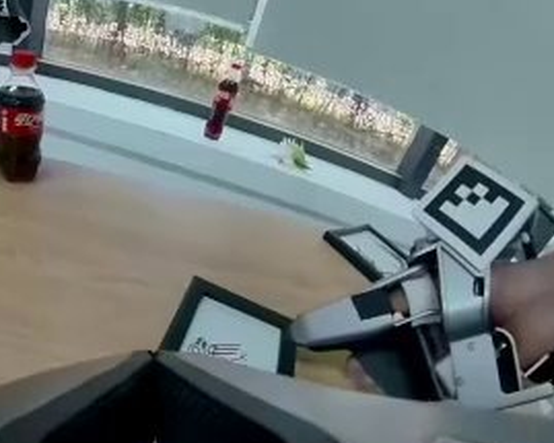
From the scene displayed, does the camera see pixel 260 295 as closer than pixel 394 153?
Yes

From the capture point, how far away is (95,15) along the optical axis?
93.7cm

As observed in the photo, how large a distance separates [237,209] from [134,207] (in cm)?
17.0

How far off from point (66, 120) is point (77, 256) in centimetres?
78.9

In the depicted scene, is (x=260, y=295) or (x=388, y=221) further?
(x=388, y=221)

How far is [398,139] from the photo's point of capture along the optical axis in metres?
1.386

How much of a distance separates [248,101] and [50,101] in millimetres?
758

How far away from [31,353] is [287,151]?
1.034 m

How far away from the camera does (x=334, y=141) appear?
135.7 cm

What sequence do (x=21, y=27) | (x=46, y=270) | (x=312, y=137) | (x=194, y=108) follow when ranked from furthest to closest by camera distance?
1. (x=312, y=137)
2. (x=194, y=108)
3. (x=21, y=27)
4. (x=46, y=270)

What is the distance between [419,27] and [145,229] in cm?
117.2

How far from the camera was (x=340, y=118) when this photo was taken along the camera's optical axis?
4.288ft

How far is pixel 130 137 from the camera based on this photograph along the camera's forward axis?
86.3cm

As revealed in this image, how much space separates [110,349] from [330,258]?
356 millimetres

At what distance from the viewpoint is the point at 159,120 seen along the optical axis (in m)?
0.951

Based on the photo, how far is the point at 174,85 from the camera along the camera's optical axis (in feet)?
3.754

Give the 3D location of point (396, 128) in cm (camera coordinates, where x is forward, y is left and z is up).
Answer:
(135.8, -52.3, 38.2)

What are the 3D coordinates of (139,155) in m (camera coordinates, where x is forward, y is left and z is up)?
(0.903, 0.428, 0.213)

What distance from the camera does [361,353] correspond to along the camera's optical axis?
0.830 ft

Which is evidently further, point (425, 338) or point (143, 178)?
point (143, 178)

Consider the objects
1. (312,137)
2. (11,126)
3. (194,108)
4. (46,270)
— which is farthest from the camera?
(312,137)

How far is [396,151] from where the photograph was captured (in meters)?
1.416

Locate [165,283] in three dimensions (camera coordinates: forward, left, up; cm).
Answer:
(29.8, 10.9, -6.4)
